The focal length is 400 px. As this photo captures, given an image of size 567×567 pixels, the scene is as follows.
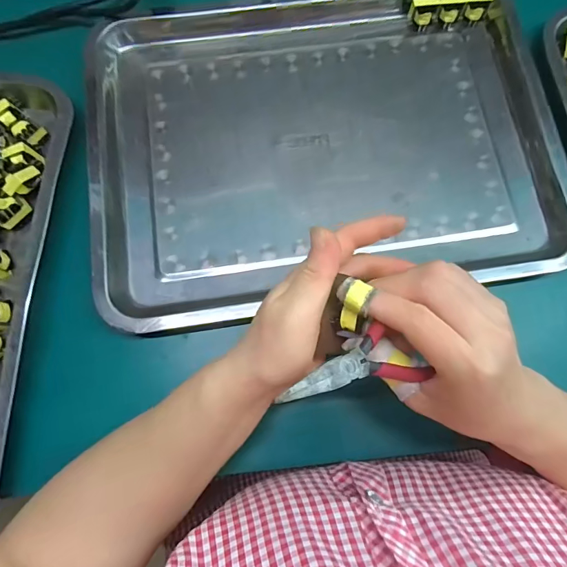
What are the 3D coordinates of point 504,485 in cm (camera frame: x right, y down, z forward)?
(14.1, 12.7, 24.8)

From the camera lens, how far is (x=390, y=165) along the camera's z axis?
0.35 m

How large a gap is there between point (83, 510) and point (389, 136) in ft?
1.19

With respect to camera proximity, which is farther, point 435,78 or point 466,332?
point 435,78

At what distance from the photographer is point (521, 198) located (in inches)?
13.31

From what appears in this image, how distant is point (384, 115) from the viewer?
364mm

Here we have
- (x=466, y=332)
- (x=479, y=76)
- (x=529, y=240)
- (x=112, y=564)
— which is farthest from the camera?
(x=479, y=76)

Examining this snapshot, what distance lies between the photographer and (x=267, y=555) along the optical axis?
20.7 centimetres

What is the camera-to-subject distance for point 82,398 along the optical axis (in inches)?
13.16

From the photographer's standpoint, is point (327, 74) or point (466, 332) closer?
point (466, 332)

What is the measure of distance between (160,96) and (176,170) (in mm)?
74

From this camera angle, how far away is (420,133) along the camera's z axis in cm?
35.8

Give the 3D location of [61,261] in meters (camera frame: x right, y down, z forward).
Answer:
(-0.174, -0.018, 0.323)

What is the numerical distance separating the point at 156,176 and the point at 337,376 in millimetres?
245

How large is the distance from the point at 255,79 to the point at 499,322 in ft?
0.99

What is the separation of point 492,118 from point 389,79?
3.99 inches

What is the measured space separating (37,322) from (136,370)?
0.09m

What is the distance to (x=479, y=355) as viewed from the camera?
19.4cm

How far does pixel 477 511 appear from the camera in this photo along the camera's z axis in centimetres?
23.0

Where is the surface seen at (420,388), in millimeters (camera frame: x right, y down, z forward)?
(78, 59, 224)

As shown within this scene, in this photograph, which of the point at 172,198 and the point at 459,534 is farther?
the point at 172,198

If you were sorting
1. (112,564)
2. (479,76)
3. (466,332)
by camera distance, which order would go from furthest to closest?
(479,76) → (112,564) → (466,332)

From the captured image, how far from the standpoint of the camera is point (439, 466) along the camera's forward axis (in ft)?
0.90
